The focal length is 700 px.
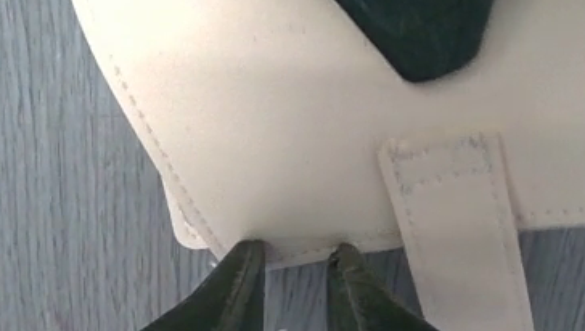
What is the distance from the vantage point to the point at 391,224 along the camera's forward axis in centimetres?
14.3

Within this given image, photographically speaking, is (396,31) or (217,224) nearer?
(396,31)

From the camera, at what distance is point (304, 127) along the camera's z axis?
0.431 feet

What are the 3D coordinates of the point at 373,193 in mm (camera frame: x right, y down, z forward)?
(16, 6, 140)

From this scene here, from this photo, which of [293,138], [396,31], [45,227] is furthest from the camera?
[45,227]

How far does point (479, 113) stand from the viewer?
127 mm

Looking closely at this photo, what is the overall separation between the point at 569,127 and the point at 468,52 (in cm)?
3.1

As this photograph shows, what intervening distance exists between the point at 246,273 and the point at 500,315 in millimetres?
61

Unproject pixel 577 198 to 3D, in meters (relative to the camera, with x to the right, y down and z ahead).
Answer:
(0.056, 0.006, 0.135)

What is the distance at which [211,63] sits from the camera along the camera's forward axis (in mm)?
125

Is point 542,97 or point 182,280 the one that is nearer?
point 542,97

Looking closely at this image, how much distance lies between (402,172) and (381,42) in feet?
0.11

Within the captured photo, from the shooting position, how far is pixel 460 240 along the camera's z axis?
0.14 m

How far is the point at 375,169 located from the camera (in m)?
0.14

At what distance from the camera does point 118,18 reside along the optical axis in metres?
0.12

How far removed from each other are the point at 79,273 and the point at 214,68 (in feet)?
0.23

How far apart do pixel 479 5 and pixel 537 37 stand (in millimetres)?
20

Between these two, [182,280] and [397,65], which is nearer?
[397,65]

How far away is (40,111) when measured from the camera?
0.15 meters

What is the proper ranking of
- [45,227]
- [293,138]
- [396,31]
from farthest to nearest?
1. [45,227]
2. [293,138]
3. [396,31]

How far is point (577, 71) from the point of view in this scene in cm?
12.1

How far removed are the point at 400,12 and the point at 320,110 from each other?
2.9 centimetres

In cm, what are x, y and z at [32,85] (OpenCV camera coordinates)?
(-5.7, -1.7, 15.3)
